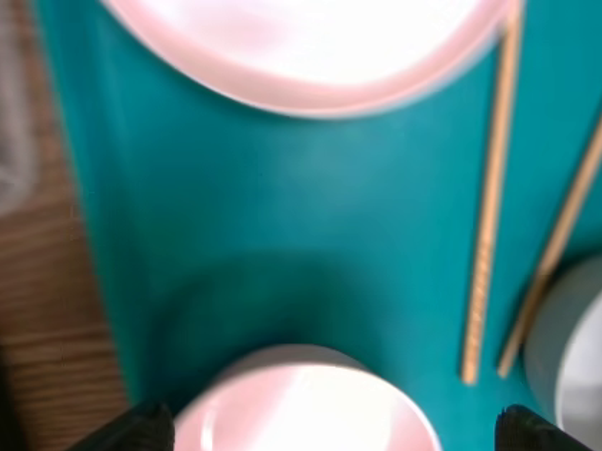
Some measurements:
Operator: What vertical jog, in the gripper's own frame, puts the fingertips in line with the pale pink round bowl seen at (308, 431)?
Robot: 10.5 centimeters down.
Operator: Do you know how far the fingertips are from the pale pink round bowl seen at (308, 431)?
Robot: 14.4 centimeters.
